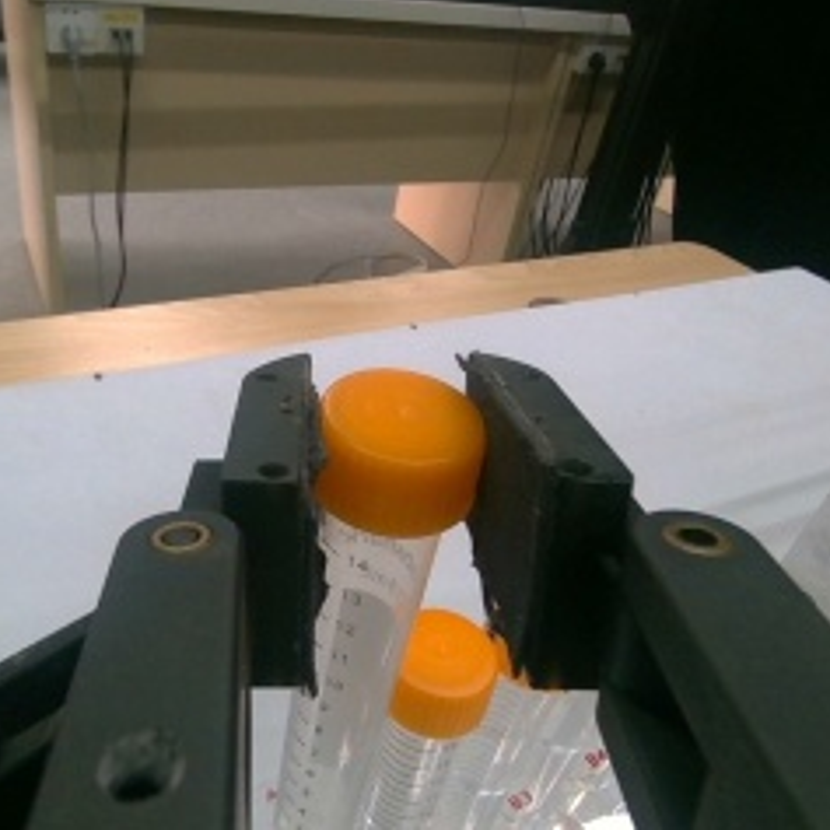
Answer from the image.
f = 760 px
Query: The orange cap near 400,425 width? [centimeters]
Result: approximately 2.0 cm
